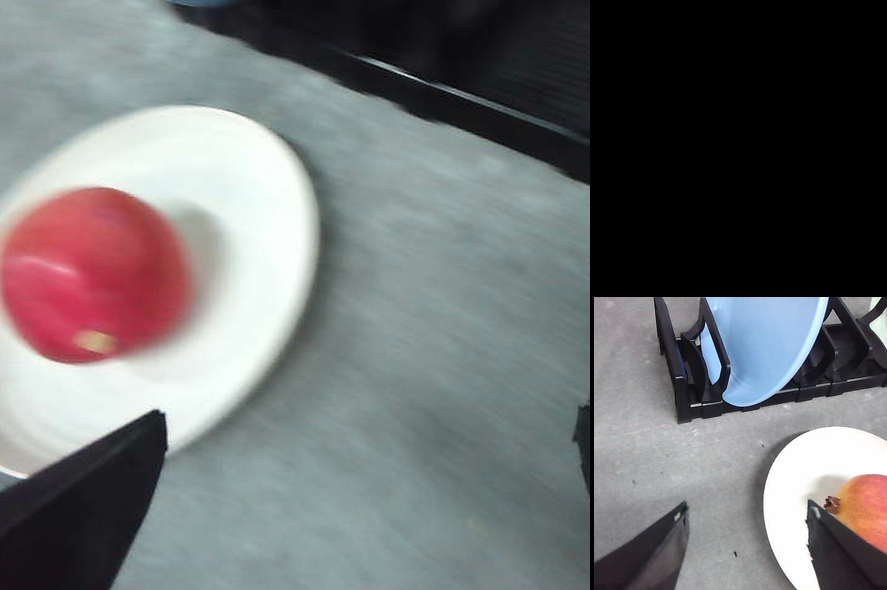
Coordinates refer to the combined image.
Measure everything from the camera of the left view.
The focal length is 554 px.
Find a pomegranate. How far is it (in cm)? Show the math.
Location: (91, 274)
Endpoints: (60, 193), (120, 356)
Size in the image = √((120 − 60)² + (356 − 193)²) = 174 px
Physical size ≈ 7.5 cm
Distance = focal length × physical size / size in the image = 554 × 7.5 / 174 = 23.9 cm
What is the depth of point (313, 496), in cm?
22.6
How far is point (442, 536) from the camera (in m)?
0.207
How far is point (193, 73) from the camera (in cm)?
35.5
